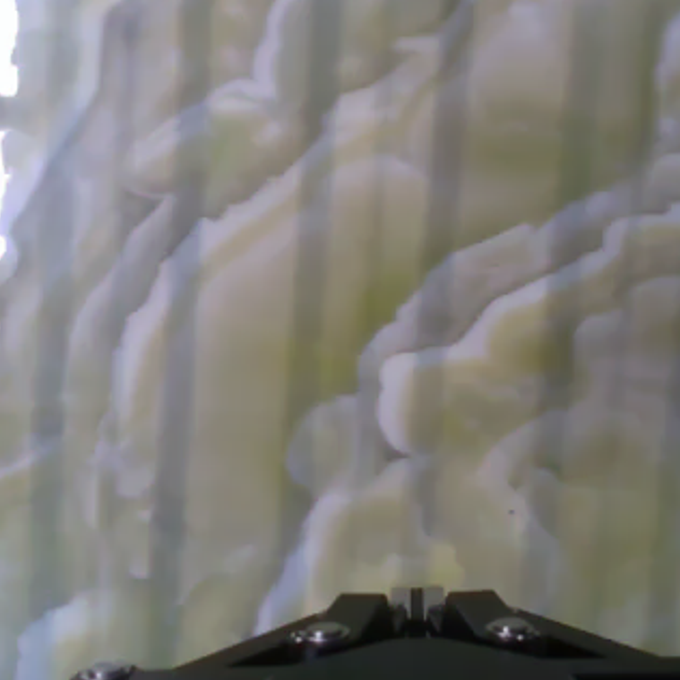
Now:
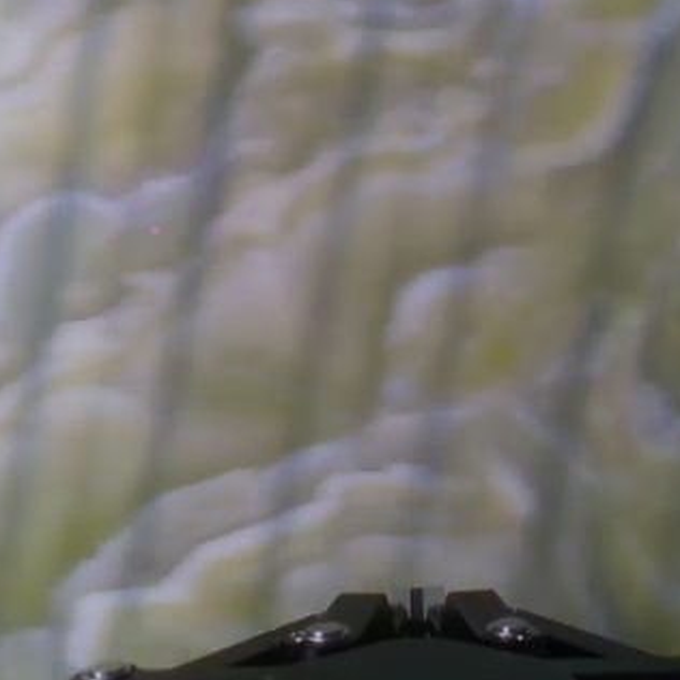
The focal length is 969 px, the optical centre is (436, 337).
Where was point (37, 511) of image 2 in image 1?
[329, 284]
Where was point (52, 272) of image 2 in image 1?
[325, 45]
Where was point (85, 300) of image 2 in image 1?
[356, 70]
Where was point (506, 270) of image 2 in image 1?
out of view
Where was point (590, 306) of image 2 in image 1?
out of view
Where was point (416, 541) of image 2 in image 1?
out of view
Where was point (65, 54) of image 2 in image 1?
out of view
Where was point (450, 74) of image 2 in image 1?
out of view
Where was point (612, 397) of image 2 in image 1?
out of view
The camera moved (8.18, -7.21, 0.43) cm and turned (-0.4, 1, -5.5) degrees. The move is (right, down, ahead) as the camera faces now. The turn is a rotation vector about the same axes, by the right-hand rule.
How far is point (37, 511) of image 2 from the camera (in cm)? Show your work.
In image 1: (329, 284)
Lens distortion: small
Without the rotation = (329, 284) rotated by (0.4, -1, 5.5) degrees = (318, 266)
Disparity in x = 318 - 37 = 281 px
Pixels from centre = 318 - 436 = -118 px
Depth = (focal length × move right - pixels from centre × move ahead) / disparity = (969 × 8.18 - (-118) × 0.43) / 281 = (7926.42 - (-50.74)) / 281 = 7977.16 / 281 = 28.4 cm
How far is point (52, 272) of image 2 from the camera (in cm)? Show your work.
In image 1: (325, 45)
Lens distortion: small
Without the rotation = (325, 45) rotated by (0.4, -1, 5.5) degrees = (337, 27)
Disparity in x = 337 - 52 = 285 px
Pixels from centre = 337 - 436 = -99 px
Depth = (focal length × move right - pixels from centre × move ahead) / disparity = (969 × 8.18 - (-99) × 0.43) / 285 = (7926.42 - (-42.57)) / 285 = 7968.99 / 285 = 28.0 cm
